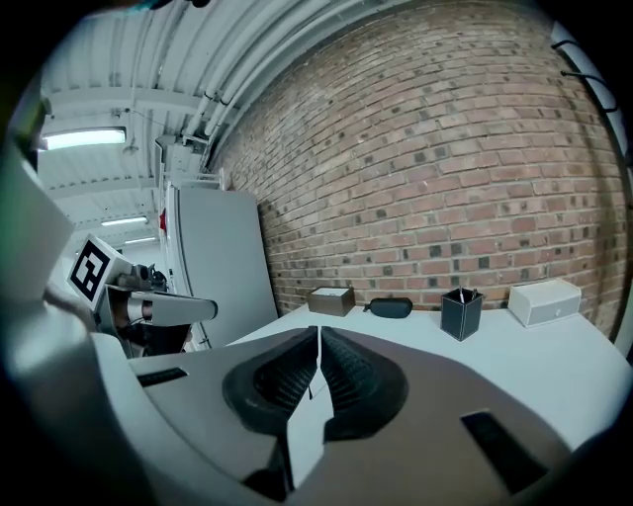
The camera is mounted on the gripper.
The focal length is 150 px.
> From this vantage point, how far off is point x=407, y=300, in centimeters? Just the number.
48.6
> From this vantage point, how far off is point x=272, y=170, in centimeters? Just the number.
92.2
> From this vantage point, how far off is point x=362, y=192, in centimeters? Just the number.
60.0
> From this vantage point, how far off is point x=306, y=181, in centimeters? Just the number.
76.8
